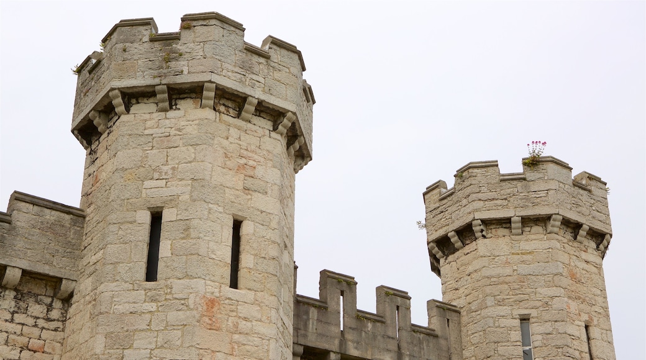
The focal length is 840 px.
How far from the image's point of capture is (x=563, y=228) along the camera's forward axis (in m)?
14.7

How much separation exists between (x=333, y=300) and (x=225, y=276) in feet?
10.7

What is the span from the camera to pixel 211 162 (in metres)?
10.8

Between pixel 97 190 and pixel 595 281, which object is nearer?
pixel 97 190

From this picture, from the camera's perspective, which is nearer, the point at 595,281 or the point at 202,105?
the point at 202,105

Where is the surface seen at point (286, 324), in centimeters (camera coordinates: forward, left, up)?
(1120, 50, -194)

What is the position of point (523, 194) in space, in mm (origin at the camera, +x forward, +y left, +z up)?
(14773, -3553, -258)

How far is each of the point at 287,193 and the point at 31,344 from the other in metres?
3.96

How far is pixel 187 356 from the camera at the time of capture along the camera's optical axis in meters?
9.59

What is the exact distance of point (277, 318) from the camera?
10.6 m

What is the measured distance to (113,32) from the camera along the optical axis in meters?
11.9

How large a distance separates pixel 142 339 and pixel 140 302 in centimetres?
46

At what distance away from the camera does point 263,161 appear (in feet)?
37.4

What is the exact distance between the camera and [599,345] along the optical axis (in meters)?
14.1

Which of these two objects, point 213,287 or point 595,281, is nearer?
point 213,287

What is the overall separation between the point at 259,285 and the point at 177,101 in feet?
9.06

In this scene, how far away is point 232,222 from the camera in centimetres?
1068

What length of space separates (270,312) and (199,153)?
2246 mm

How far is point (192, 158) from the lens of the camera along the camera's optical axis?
10812 mm

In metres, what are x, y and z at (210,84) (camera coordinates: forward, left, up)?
(11.11, 1.50, 1.28)

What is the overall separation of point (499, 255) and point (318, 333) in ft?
12.4
